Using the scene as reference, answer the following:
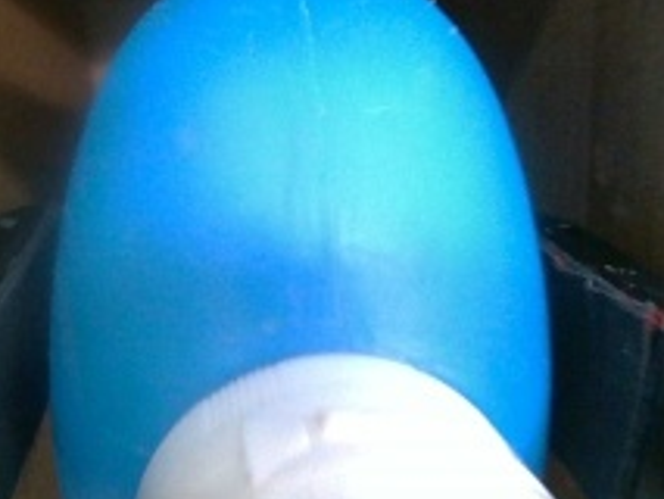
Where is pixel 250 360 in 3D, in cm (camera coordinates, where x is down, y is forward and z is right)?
(1.1, 6.8, -0.8)

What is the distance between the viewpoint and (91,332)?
7.0 centimetres

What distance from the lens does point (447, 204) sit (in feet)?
0.24

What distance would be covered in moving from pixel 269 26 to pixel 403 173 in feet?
0.07

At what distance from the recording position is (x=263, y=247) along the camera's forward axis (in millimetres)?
68

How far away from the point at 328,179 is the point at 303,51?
15mm

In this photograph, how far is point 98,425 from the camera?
69 millimetres

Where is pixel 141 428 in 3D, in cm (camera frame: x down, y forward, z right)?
(1.8, 6.8, -1.9)

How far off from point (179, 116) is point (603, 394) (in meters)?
0.06

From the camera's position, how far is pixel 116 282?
0.227ft

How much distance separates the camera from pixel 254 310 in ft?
0.22

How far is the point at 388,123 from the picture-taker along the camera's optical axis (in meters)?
0.07

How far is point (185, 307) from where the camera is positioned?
2.66 inches

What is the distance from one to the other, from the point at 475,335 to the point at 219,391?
27 millimetres
